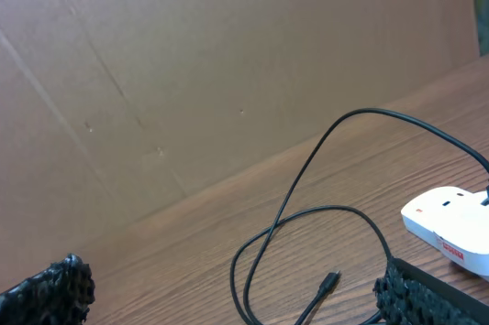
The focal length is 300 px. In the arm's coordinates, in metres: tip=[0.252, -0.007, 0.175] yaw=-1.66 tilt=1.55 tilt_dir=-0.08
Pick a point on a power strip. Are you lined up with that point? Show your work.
Power strip: at (484, 237)
Going straight down, the gripper lands: below the picture
Gap right in the picture ≈ 0.130 m
Gap up in the picture ≈ 0.105 m
Picture right, in the arm's axes = (cos(yaw), sin(yaw)) = (cos(-1.66), sin(-1.66)) = (-0.089, -0.996)
Picture up, in the arm's axes = (-sin(yaw), cos(yaw)) = (0.996, -0.089)
Move = gap right × picture right + gap up × picture up = 0.130 × (-0.089, -0.996) + 0.105 × (0.996, -0.089) = (0.093, -0.139) m
Target = tip + move = (0.252, -0.007) + (0.093, -0.139) = (0.345, -0.146) m
Distance to move = √(0.093² + (-0.139)²) = 0.167 m
Lined up (within 0.02 m)? 0.167 ≥ 0.02, so no
